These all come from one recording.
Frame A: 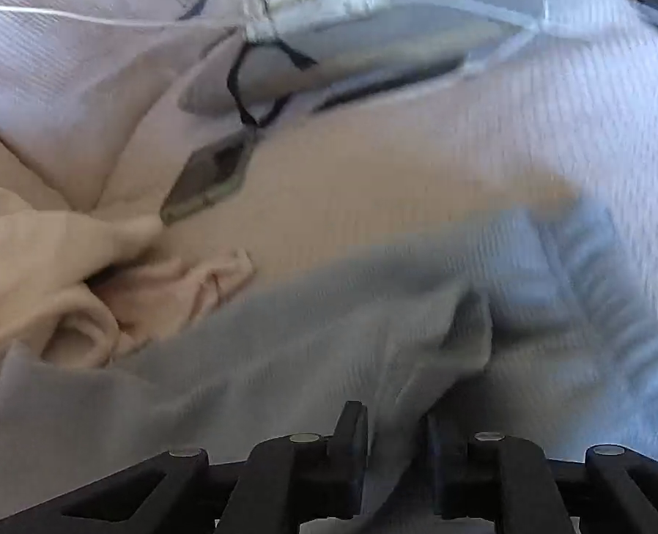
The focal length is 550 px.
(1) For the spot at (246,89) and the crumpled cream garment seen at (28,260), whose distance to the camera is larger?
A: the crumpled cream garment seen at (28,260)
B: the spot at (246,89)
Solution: B
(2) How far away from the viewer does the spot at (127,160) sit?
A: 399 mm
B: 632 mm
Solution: B
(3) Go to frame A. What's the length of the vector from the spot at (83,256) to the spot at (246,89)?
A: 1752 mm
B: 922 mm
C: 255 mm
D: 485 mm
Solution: C
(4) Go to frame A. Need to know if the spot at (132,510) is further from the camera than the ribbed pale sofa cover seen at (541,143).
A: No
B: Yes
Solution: A
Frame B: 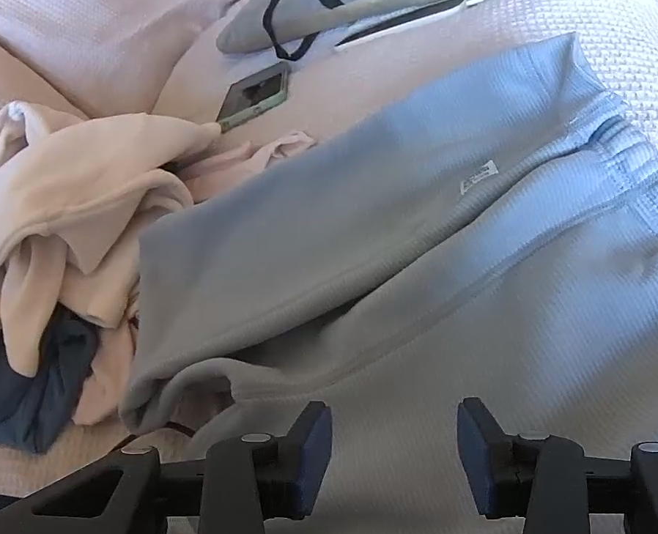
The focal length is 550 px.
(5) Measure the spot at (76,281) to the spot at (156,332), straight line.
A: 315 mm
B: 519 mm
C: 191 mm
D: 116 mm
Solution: D
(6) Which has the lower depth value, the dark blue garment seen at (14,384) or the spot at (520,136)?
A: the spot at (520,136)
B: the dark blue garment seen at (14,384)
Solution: A
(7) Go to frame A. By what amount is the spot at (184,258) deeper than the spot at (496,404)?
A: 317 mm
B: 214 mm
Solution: B
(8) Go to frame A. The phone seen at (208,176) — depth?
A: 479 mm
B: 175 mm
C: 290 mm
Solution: A
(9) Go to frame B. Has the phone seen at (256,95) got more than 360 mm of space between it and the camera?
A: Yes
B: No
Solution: A
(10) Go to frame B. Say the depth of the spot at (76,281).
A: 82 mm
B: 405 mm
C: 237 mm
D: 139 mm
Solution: B
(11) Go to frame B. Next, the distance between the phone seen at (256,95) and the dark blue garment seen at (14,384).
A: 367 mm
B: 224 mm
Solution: A
